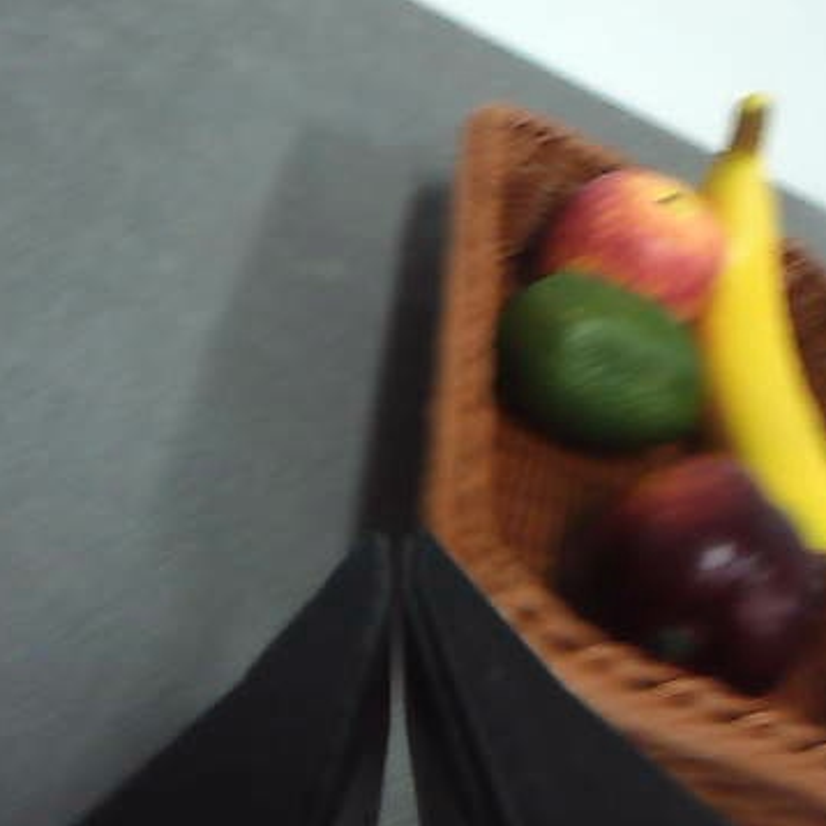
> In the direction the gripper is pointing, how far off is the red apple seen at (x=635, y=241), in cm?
27.1 cm
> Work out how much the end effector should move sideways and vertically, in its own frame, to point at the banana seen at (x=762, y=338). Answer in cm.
Right: 13.9 cm / down: 8.0 cm
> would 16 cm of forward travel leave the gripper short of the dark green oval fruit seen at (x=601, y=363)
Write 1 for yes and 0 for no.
1
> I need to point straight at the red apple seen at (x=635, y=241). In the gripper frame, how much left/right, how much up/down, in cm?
Right: 8.8 cm / down: 4.1 cm
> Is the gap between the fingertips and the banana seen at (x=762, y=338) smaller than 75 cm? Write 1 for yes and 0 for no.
1
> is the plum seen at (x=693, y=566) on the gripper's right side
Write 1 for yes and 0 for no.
1
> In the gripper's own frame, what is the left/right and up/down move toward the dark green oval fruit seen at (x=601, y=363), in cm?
Right: 6.6 cm / down: 6.5 cm
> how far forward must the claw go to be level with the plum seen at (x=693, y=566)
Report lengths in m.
0.139 m
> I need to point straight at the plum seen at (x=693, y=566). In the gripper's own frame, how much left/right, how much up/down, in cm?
Right: 7.9 cm / down: 9.4 cm
